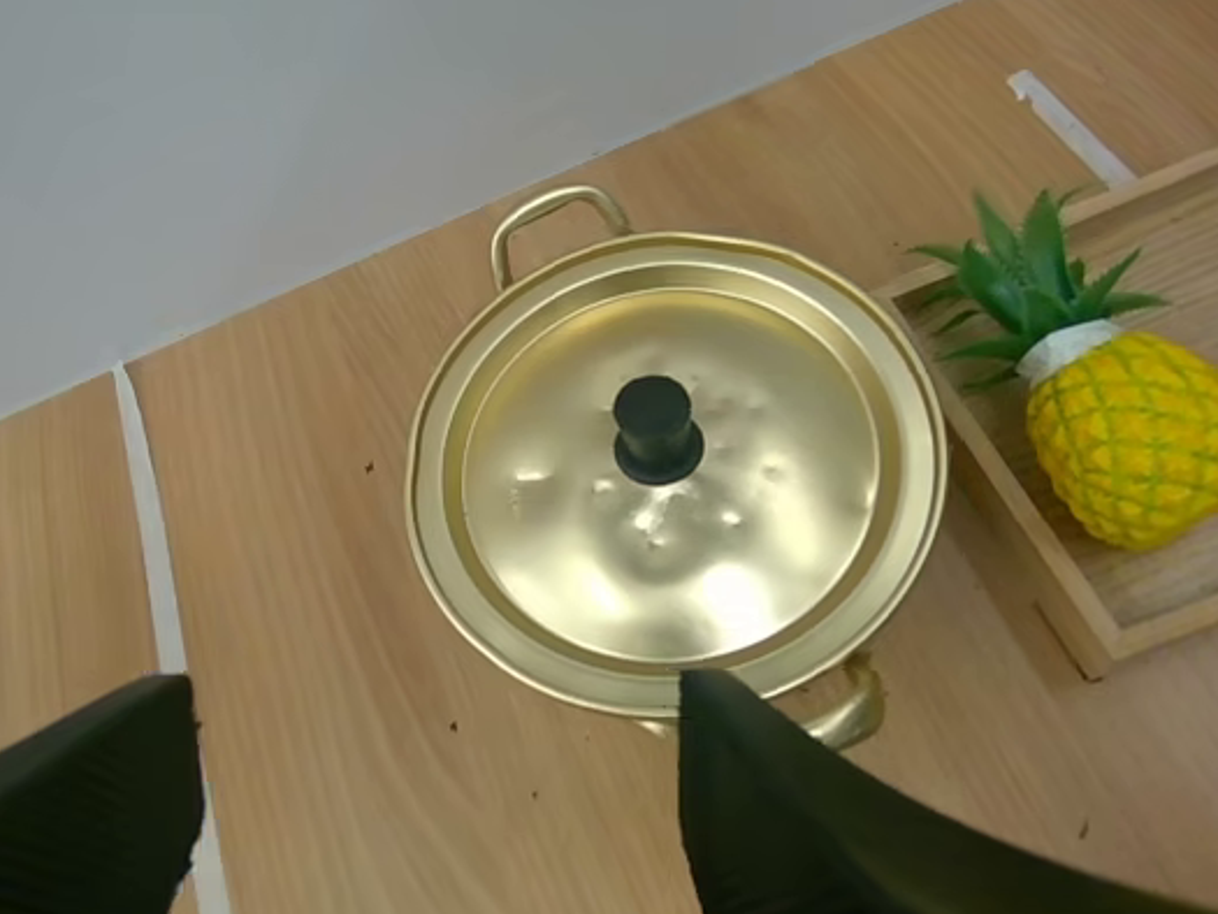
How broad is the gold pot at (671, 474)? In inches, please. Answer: 6.6 in
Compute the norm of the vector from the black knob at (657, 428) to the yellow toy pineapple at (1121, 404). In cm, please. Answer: 14.4 cm
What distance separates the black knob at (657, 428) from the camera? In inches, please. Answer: 10.3 in
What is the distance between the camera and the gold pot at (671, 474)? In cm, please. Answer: 27.8 cm
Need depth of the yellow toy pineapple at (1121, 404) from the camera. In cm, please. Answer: 27.3 cm
